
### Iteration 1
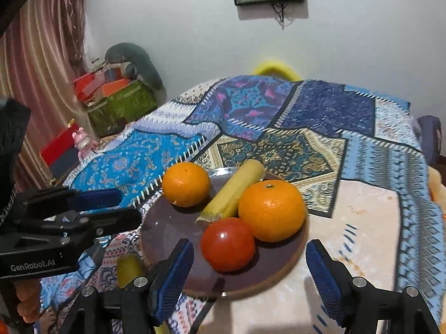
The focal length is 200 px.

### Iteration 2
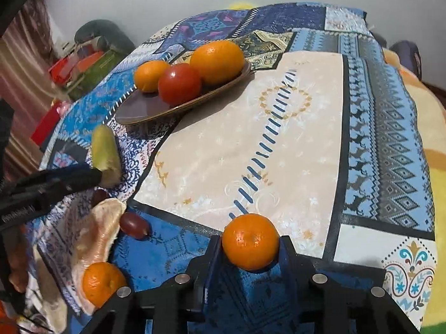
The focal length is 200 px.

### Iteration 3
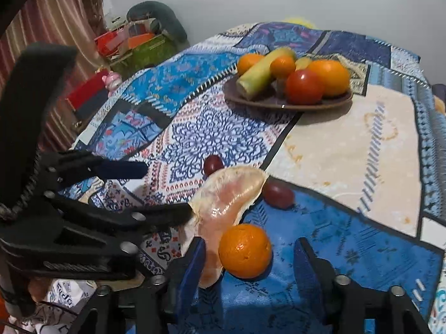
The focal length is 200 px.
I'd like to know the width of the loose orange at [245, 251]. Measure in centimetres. 3.5
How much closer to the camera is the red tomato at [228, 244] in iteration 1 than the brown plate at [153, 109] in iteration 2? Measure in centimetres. 6.4
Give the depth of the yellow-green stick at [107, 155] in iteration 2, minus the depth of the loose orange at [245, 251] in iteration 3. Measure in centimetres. 4.4
